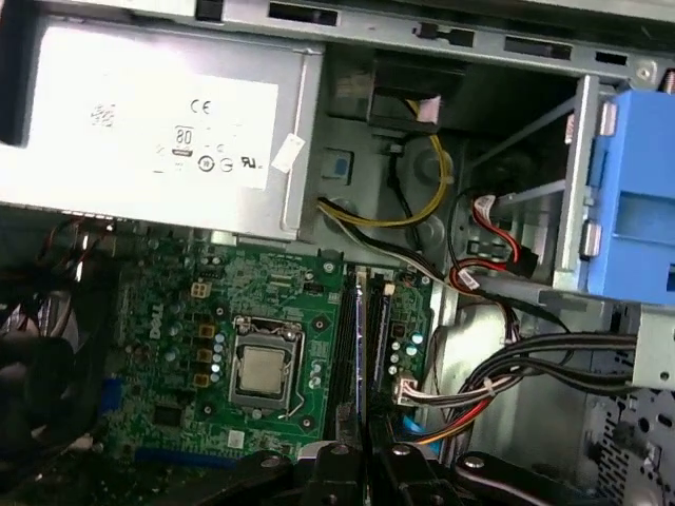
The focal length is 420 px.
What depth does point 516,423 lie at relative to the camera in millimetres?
334

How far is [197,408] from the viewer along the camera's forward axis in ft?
1.027

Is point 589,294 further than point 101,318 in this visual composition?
No

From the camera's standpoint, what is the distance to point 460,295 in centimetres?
32.6

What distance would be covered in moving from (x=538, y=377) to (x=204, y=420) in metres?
0.264

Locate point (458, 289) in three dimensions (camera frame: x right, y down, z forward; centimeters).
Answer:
(8.6, 2.2, 29.3)

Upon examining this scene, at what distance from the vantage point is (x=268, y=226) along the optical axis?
0.557ft

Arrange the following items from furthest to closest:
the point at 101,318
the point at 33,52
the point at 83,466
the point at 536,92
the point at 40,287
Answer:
the point at 83,466 → the point at 101,318 → the point at 40,287 → the point at 536,92 → the point at 33,52

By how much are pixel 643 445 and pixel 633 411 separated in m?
0.023

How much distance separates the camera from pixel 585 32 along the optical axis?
159 mm

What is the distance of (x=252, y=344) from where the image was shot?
306 mm

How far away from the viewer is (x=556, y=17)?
6.14 inches

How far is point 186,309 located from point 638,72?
0.296 m

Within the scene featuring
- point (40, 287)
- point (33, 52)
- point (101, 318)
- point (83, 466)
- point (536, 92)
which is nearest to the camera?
point (33, 52)

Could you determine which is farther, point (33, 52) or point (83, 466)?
point (83, 466)

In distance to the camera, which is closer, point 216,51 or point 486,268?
point 216,51

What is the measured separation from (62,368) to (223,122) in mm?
160

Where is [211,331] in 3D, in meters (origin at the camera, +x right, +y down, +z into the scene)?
(-0.091, 0.053, 0.305)

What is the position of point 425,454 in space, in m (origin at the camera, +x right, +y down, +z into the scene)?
(0.023, 0.049, 0.105)

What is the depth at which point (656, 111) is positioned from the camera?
0.524ft

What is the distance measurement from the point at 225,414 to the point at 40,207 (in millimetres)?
203

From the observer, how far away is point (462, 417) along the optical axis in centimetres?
26.4

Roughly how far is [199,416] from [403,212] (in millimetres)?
219
